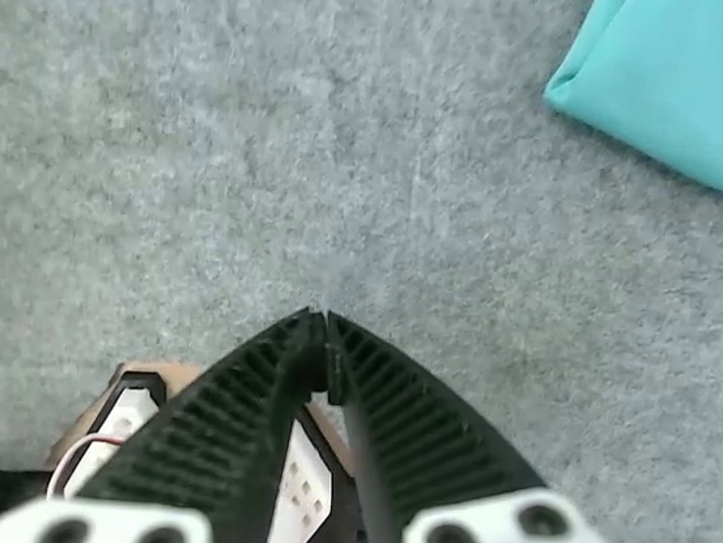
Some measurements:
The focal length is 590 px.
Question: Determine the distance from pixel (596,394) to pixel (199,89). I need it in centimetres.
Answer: Just about 20.2 cm.

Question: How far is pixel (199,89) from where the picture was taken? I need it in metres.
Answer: The camera is 0.206 m from pixel (199,89).

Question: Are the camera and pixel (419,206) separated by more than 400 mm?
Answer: no

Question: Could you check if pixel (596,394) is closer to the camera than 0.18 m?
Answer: no

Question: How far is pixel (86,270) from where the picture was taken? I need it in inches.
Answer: Estimated at 9.0 in.

